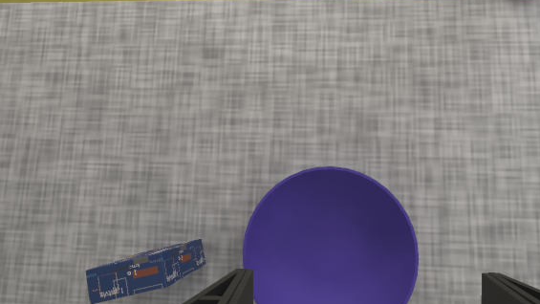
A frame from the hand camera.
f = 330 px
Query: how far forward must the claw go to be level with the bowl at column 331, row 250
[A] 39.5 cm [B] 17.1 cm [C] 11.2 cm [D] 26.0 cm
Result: D
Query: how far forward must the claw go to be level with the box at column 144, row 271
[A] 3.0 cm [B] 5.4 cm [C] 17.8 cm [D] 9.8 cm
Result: C
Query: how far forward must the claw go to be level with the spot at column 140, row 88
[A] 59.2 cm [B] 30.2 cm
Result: B
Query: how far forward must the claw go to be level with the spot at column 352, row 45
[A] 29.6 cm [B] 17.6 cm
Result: A
